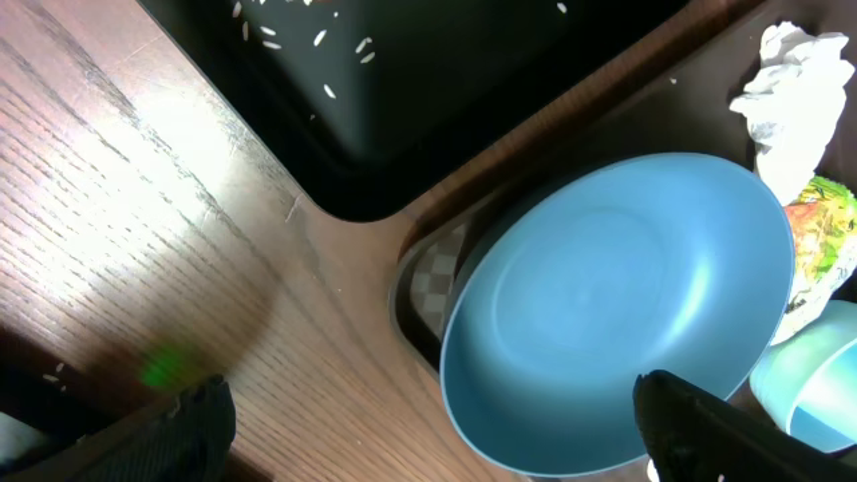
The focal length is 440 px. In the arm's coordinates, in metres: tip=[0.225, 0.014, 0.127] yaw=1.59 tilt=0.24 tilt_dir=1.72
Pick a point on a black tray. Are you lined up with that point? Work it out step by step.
Black tray: at (480, 59)
Spot straight below the gripper: (375, 228)
Offset right in the image ≈ 0.055 m
Offset up in the image ≈ 0.064 m
Image right, in the arm's axes = (cos(yaw), sin(yaw)) = (cos(1.59), sin(1.59)) = (-0.019, 1.000)
Image up, in the arm's axes = (-sin(yaw), cos(yaw)) = (-1.000, -0.019)
Move = offset right · image right + offset up · image up = 0.055 · (-0.019, 1.000) + 0.064 · (-1.000, -0.019) = (-0.065, 0.054) m
Target = tip + move = (0.225, 0.014) + (-0.065, 0.054) = (0.160, 0.068) m
Length of the move = √((-0.065)² + 0.054²) = 0.085 m
Lined up (within 0.02 m)? 0.085 ≥ 0.02, so no
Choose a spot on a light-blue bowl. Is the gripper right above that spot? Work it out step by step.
Light-blue bowl: at (630, 283)
Spot straight below the gripper: (375, 228)
Offset right in the image ≈ 0.159 m
Offset up in the image ≈ -0.064 m
Image right, in the arm's axes = (cos(yaw), sin(yaw)) = (cos(1.59), sin(1.59)) = (-0.019, 1.000)
Image up, in the arm's axes = (-sin(yaw), cos(yaw)) = (-1.000, -0.019)
Move = offset right · image right + offset up · image up = 0.159 · (-0.019, 1.000) + (-0.064) · (-1.000, -0.019) = (0.061, 0.160) m
Target = tip + move = (0.225, 0.014) + (0.061, 0.160) = (0.286, 0.174) m
Length of the move = √(0.061² + 0.160²) = 0.171 m
Lined up (within 0.02 m)? 0.171 ≥ 0.02, so no
